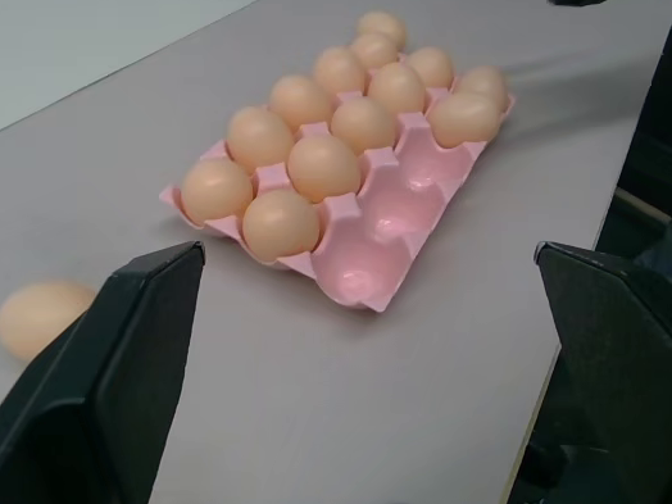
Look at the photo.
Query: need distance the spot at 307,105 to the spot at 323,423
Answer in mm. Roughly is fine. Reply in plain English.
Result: Straight line: 188 millimeters.
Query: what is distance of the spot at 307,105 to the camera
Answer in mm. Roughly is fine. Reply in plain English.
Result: Around 309 millimeters.
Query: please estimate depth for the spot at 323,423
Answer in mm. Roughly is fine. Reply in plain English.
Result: Depth: 215 millimeters.
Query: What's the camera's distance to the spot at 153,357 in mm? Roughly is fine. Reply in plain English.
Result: The depth is 75 millimeters.
